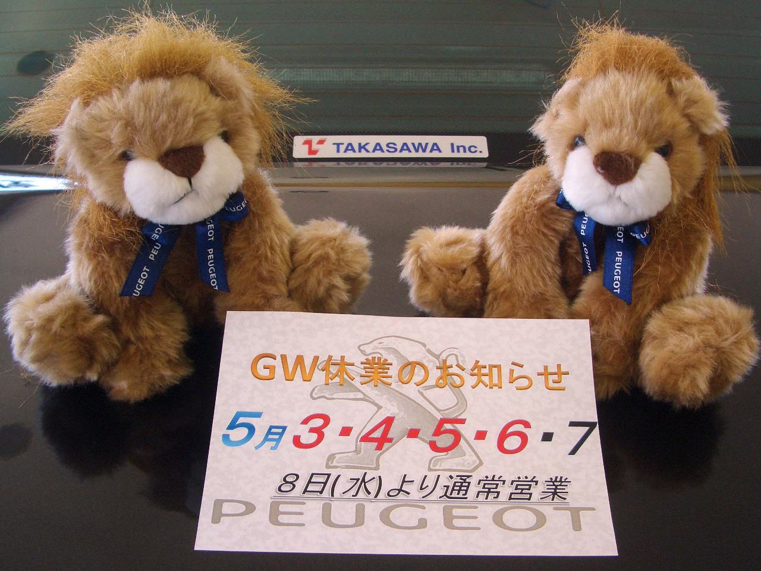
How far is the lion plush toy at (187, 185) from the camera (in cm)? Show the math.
Endpoints: (137, 16), (137, 402)
True span: about 19.7 cm
Span in the image = 402 - 16 = 386 px
Focal length: about 900 px
Depth = focal length * true span / span in the image = 900 * 19.7 / 386 = 45.9 cm
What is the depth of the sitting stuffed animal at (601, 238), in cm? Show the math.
Endpoints: (604, 23), (604, 398)
True span: about 19.1 cm
Span in the image = 398 - 23 = 375 px
Depth = focal length * true span / span in the image = 900 * 19.1 / 375 = 45.8 cm
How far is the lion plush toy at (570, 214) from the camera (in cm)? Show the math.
Endpoints: (604, 23), (601, 400)
True span: about 19.2 cm
Span in the image = sqrt((604 - 601)^2 + (400 - 23)^2) = 377 px
Depth = focal length * true span / span in the image = 900 * 19.2 / 377 = 45.8 cm
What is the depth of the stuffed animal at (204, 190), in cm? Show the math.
Endpoints: (143, 14), (143, 400)
True span: about 19.7 cm
Span in the image = 400 - 14 = 386 px
Depth = focal length * true span / span in the image = 900 * 19.7 / 386 = 45.9 cm
